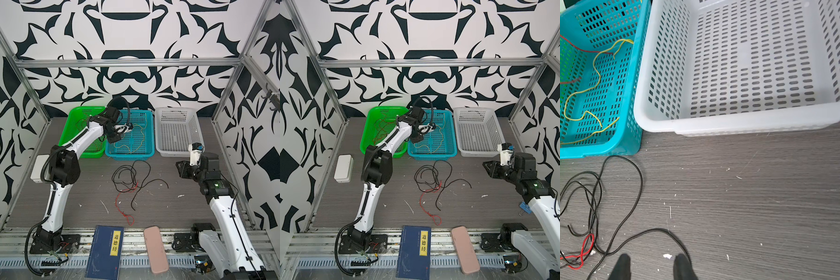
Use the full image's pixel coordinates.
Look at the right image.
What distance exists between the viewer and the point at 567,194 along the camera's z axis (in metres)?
0.34

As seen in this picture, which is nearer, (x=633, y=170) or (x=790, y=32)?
(x=633, y=170)

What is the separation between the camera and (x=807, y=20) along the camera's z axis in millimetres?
348

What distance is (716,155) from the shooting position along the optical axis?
305 mm

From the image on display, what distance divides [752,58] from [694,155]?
0.18 metres

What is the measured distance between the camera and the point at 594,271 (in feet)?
0.89

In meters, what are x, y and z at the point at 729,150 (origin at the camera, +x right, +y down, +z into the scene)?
(0.040, 0.015, 0.304)

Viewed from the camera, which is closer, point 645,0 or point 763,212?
point 763,212

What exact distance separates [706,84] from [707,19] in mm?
148

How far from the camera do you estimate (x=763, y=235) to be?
252 millimetres

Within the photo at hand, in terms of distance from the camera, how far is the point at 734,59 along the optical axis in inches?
14.10

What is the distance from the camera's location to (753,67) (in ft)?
1.12

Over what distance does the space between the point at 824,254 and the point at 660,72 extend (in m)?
0.29

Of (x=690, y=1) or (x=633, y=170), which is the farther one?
(x=690, y=1)

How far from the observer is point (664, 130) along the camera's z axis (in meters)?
0.22

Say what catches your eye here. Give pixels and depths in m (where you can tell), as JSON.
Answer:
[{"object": "table", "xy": [776, 217], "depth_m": 0.257}, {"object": "black cables", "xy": [639, 188]}]

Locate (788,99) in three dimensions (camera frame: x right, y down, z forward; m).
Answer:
(0.117, -0.051, 0.306)

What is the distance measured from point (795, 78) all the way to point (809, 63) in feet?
0.09
